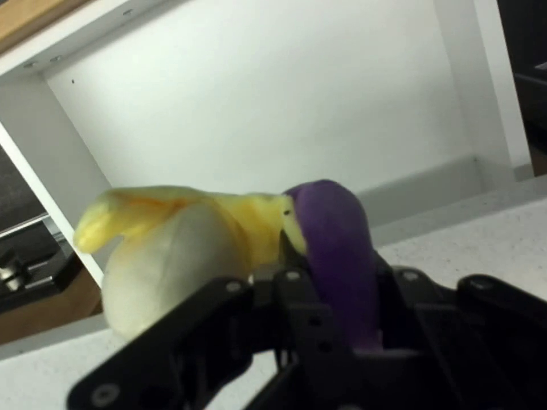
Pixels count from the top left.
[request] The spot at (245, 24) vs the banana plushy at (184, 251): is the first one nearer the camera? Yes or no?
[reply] no
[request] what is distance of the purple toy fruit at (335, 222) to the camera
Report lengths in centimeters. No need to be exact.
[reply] It's roughly 14 centimeters from the lens.
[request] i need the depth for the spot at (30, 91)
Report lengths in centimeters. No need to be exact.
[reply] It's about 39 centimeters away.
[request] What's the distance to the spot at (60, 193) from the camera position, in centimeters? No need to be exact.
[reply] About 38 centimeters.
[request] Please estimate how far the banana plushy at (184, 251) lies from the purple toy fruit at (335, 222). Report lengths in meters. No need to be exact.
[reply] About 0.05 meters, straight-line.
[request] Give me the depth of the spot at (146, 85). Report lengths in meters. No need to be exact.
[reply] It's 0.41 meters away.
